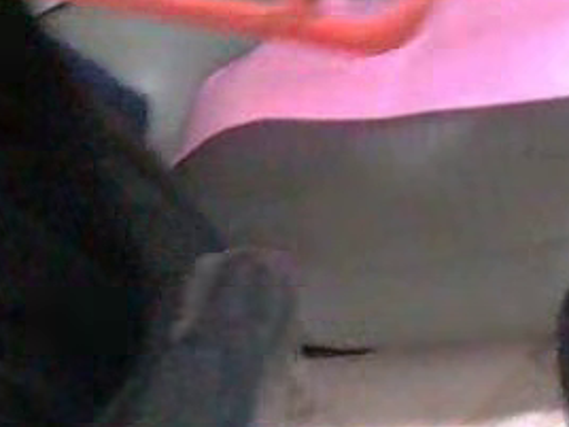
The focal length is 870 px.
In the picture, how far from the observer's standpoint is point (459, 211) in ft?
3.055

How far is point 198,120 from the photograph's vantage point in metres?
1.013

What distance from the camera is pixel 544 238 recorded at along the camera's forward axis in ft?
3.042

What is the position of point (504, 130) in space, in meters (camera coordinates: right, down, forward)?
(0.219, -0.083, 0.849)

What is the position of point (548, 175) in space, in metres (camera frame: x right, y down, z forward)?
(0.271, -0.039, 0.866)

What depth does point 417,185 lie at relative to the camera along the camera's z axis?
3.026ft

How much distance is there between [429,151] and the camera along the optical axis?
2.924 feet

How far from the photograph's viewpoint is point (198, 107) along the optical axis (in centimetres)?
104.8

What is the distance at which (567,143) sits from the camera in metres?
0.837

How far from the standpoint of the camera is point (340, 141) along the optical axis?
91.6 cm

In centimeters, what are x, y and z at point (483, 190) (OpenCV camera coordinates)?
(21.1, -2.4, 90.2)

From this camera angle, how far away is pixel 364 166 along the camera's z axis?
0.929 m
